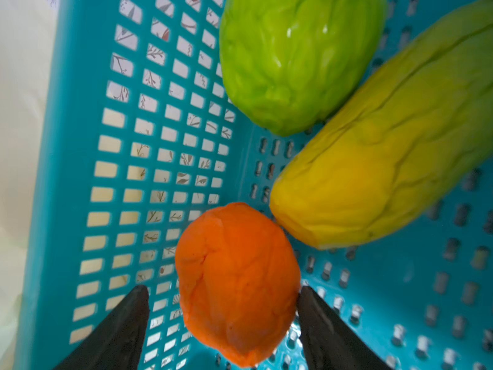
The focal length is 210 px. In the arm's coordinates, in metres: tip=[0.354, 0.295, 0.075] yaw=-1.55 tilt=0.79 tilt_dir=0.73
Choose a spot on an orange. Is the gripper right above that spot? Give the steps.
Orange: pixel (236, 264)
Spot straight below the gripper: (221, 298)
Gap right in the image ≈ 0.010 m
Gap up in the image ≈ 0.017 m
Image right, in the arm's axes = (cos(yaw), sin(yaw)) = (cos(-1.55), sin(-1.55)) = (0.021, -1.000)
Image up, in the arm's axes = (-sin(yaw), cos(yaw)) = (1.000, 0.021)
Move = gap right × image right + gap up × image up = 0.010 × (0.021, -1.000) + 0.017 × (1.000, 0.021) = (0.017, -0.010) m
New position = tip + move = (0.354, 0.295) + (0.017, -0.010) = (0.371, 0.285) m
Distance to move = √(0.017² + (-0.010)²) = 0.01972 m
Lined up (within 0.02 m)? 0.01972 < 0.02, so yes
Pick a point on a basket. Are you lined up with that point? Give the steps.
Basket: pixel (152, 152)
Spot straight below the gripper: (221, 298)
Gap right in the image ≈ -0.032 m
Gap up in the image ≈ 0.065 m
Image right, in the arm's axes = (cos(yaw), sin(yaw)) = (cos(-1.55), sin(-1.55)) = (0.021, -1.000)
Image up, in the arm's axes = (-sin(yaw), cos(yaw)) = (1.000, 0.021)
Move = gap right × image right + gap up × image up = -0.032 × (0.021, -1.000) + 0.065 × (1.000, 0.021) = (0.064, 0.033) m
New position = tip + move = (0.354, 0.295) + (0.064, 0.033) = (0.418, 0.328) m
Distance to move = √(0.064² + 0.033²) = 0.072 m
Lined up (within 0.02 m)? 0.072 ≥ 0.02, so no
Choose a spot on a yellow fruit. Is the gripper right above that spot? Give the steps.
Yellow fruit: pixel (431, 116)
Spot straight below the gripper: (221, 298)
Gap right in the image ≈ 0.076 m
Gap up in the image ≈ 0.066 m
Image right, in the arm's axes = (cos(yaw), sin(yaw)) = (cos(-1.55), sin(-1.55)) = (0.021, -1.000)
Image up, in the arm's axes = (-sin(yaw), cos(yaw)) = (1.000, 0.021)
Move = gap right × image right + gap up × image up = 0.076 × (0.021, -1.000) + 0.066 × (1.000, 0.021) = (0.068, -0.075) m
New position = tip + move = (0.354, 0.295) + (0.068, -0.075) = (0.422, 0.220) m
Distance to move = √(0.068² + (-0.075)²) = 0.101 m
Lined up (within 0.02 m)? 0.101 ≥ 0.02, so no
